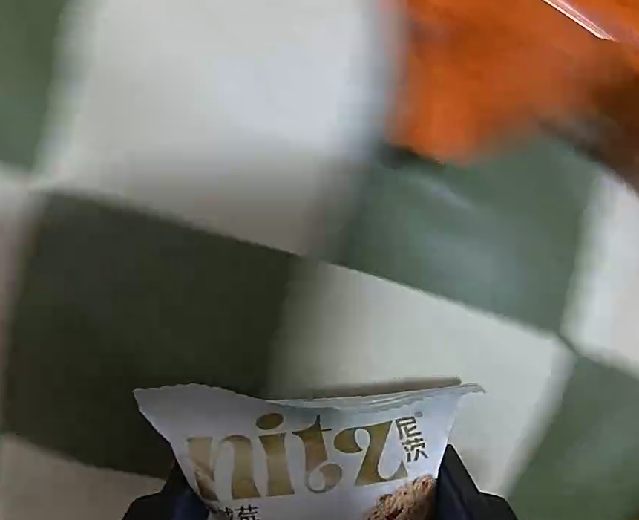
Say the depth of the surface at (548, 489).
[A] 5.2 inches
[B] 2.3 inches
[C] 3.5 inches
[A]
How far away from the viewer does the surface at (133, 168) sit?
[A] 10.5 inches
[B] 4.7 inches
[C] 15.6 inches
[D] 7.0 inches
[B]
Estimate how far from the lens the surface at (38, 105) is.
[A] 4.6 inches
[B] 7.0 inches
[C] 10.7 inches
[A]
